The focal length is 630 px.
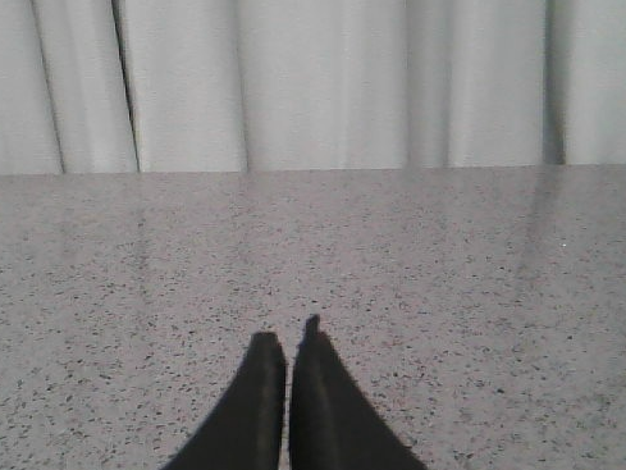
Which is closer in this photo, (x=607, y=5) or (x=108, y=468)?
(x=108, y=468)

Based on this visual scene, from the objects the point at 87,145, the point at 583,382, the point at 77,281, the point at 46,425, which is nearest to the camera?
the point at 46,425

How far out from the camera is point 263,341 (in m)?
0.107

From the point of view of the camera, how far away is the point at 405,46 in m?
0.580

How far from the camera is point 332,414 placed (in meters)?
0.085

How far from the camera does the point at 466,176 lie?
58.9cm

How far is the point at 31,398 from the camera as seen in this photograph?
0.929 feet

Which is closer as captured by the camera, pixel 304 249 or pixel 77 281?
pixel 77 281

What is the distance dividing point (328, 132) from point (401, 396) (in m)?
0.372

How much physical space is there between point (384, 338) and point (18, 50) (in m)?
0.444

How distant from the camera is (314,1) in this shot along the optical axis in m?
0.577

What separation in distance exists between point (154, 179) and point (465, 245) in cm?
29.8

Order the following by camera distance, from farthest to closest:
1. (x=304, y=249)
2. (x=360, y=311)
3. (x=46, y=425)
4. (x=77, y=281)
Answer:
1. (x=304, y=249)
2. (x=77, y=281)
3. (x=360, y=311)
4. (x=46, y=425)

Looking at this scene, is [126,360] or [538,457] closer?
[538,457]

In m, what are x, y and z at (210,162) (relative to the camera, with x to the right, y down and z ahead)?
(-0.100, -0.071, 0.607)

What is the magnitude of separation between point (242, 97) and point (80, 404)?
15.52 inches

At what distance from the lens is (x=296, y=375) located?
97 millimetres

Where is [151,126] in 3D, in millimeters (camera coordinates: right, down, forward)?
(-154, -104, 592)

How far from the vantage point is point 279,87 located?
0.610 meters

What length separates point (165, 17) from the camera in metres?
0.555

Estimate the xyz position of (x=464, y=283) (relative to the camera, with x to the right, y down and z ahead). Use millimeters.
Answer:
(90, 29, 386)

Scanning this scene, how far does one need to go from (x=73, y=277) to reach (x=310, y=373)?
0.336m

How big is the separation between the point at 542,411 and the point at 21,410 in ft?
0.728
